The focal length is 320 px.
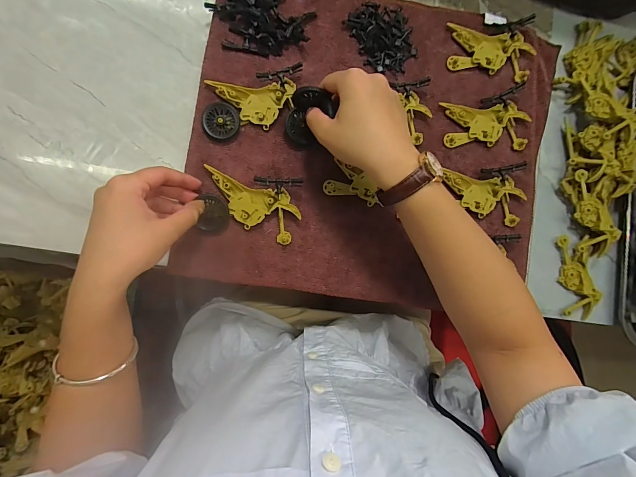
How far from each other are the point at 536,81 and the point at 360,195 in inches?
9.86

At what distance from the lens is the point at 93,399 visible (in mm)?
254

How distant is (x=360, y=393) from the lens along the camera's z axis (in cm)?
27.0

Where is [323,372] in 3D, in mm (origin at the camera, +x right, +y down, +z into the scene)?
(6, 130, 312)

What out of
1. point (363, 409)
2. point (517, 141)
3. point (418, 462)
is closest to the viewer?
point (418, 462)

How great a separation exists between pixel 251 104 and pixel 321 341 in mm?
270

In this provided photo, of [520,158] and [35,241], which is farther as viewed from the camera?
[520,158]

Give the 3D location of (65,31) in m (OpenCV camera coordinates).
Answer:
(-0.256, -0.210, 0.327)

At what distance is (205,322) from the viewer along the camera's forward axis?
43.8cm

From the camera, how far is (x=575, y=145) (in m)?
0.379

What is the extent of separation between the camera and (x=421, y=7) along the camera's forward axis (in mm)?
365

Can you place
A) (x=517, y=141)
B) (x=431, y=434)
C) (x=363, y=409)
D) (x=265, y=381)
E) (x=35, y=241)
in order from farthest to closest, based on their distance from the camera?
(x=517, y=141) → (x=35, y=241) → (x=265, y=381) → (x=363, y=409) → (x=431, y=434)

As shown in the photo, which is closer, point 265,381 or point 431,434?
point 431,434

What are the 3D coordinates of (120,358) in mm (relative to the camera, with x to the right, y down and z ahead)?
(-160, 97, 260)

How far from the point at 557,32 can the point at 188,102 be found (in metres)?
0.449

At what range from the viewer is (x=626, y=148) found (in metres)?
0.353

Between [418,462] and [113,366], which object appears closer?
[418,462]

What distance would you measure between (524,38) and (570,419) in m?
0.395

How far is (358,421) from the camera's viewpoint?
21.8cm

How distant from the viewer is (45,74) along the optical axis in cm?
32.4

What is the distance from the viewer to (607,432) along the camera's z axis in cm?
18.8

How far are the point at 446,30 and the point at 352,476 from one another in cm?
43.4

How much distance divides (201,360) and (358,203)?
26.3 centimetres
